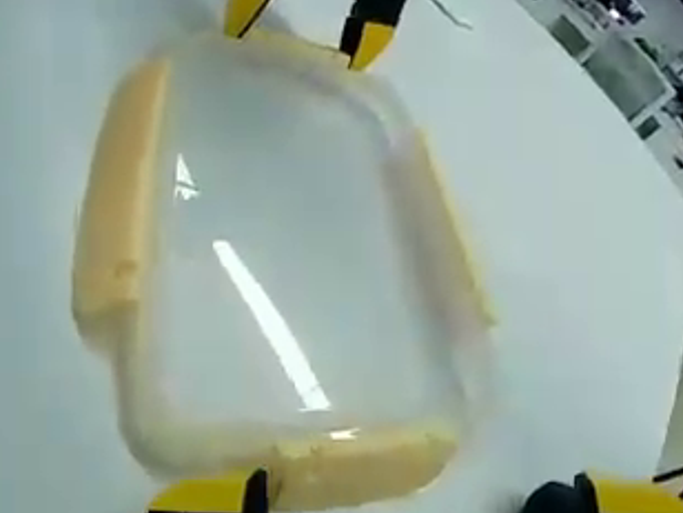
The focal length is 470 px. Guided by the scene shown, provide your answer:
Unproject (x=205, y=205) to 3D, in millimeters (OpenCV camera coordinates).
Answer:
(-54, -20, 178)

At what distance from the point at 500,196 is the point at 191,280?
23.1 centimetres

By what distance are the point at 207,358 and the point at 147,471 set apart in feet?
0.14

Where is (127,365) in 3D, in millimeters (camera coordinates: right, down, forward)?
(-66, 32, 130)

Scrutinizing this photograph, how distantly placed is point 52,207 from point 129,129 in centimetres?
4.4

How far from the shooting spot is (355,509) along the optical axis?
0.455ft

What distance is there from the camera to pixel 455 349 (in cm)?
20.5

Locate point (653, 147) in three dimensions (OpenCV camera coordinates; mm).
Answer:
(1517, -567, 1907)

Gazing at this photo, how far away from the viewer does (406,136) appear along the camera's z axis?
0.863ft

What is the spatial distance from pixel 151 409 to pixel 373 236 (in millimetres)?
129

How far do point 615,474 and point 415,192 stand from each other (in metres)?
0.20

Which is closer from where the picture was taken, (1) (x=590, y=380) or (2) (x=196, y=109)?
(2) (x=196, y=109)

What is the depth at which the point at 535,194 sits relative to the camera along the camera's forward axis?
0.35m

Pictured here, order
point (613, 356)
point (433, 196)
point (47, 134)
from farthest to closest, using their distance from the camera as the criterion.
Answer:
point (613, 356), point (433, 196), point (47, 134)

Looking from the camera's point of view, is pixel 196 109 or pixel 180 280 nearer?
pixel 180 280

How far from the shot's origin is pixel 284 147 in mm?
221

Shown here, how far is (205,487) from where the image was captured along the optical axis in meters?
0.09

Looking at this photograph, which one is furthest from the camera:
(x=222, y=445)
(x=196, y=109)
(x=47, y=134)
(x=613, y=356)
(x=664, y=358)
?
(x=664, y=358)

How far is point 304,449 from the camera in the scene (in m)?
0.13

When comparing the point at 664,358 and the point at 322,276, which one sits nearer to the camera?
the point at 322,276

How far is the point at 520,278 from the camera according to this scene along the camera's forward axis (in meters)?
0.27

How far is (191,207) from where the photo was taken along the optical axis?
175 millimetres

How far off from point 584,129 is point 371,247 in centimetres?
51.7
